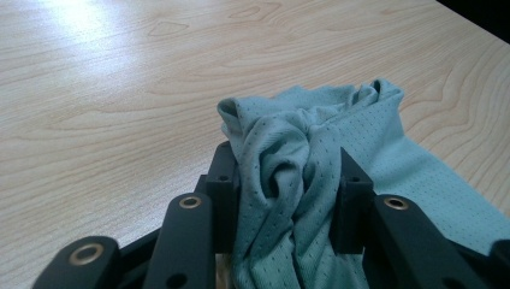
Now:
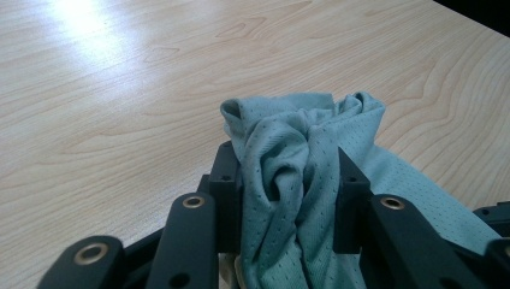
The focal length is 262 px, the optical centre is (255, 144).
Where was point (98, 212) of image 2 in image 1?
[89, 201]
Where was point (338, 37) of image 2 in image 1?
[356, 32]
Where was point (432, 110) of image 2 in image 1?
[452, 114]
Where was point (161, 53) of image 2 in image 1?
[168, 28]
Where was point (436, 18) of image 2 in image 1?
[449, 24]
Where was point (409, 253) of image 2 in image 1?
on the gripper
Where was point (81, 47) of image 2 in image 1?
[75, 11]
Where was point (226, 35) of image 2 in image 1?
[240, 17]
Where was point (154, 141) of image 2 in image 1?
[159, 123]
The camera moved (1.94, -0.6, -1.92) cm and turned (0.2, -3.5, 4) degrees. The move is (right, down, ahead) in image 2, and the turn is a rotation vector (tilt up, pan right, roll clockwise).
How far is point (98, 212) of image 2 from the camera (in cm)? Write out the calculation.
Match in image 1: (89, 201)
Lens distortion: small
With the camera's turn undone = (89, 201) rotated by (-0.2, 3.5, -4) degrees = (115, 210)
Disparity in x = 115 - 98 = 17 px
Pixels from centre = 115 - 255 = -140 px
Depth = (focal length * move right - pixels from centre * move ahead) / disparity = (262 * 1.94 - (-140) * (-1.92)) / 17 = (508.28 - 268.8) / 17 = 239.48 / 17 = 14.1 cm
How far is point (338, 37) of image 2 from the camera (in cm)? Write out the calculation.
Match in image 1: (356, 32)
Lens distortion: small
With the camera's turn undone = (356, 32) rotated by (-0.2, 3.5, -4) degrees = (366, 23)
Disparity in x = 366 - 338 = 28 px
Pixels from centre = 366 - 255 = 111 px
Depth = (focal length * move right - pixels from centre * move ahead) / disparity = (262 * 1.94 - 111 * (-1.92)) / 28 = (508.28 - (-213.12)) / 28 = 721.4 / 28 = 25.8 cm
